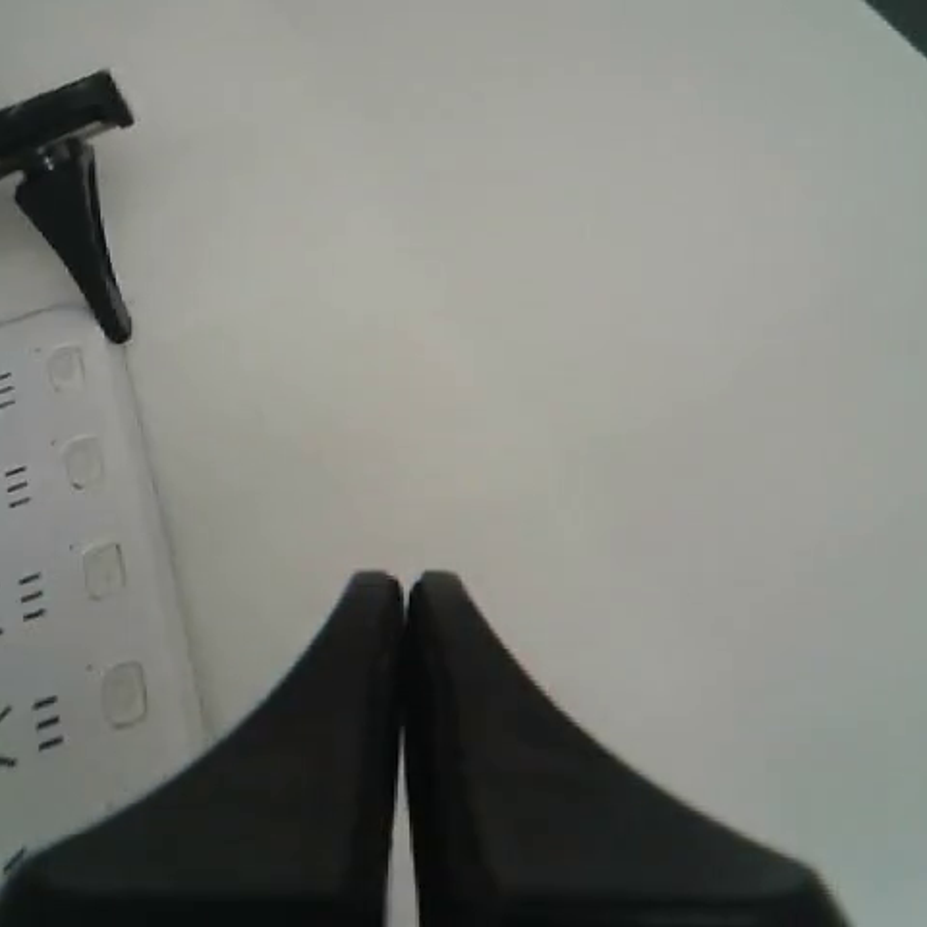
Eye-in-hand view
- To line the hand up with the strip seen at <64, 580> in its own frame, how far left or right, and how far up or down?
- Left by 11.0cm / down by 9.0cm
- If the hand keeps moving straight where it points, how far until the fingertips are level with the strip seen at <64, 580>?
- 18.4cm
